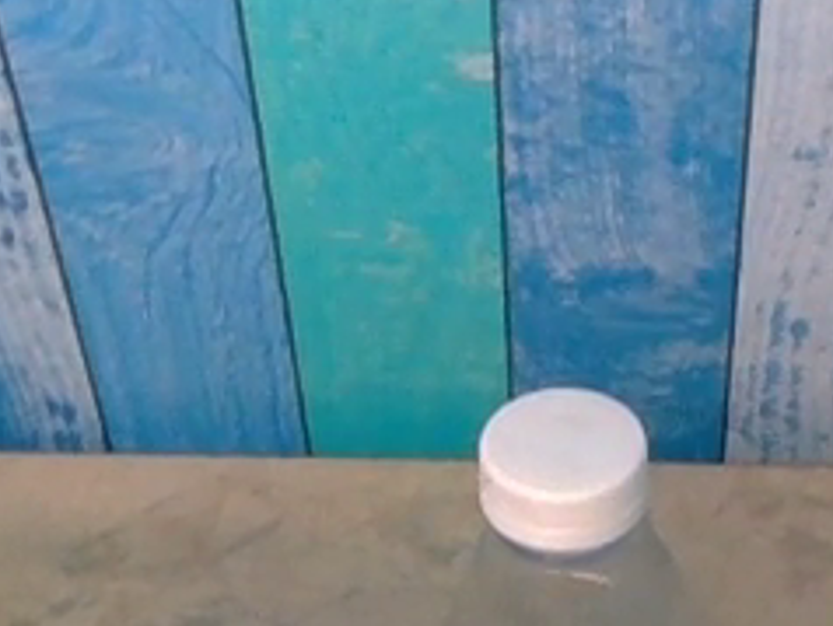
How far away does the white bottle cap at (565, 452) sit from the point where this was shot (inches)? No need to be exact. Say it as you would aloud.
Thirteen inches.

